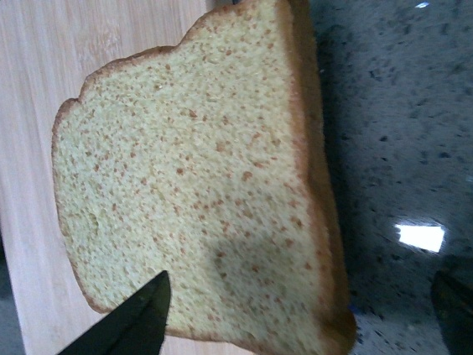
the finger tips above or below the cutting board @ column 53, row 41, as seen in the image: Below.
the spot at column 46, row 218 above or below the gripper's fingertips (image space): Above.
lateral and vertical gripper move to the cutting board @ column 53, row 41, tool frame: Left 12.6 cm and up 5.7 cm.
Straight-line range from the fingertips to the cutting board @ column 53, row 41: 18.8 cm.
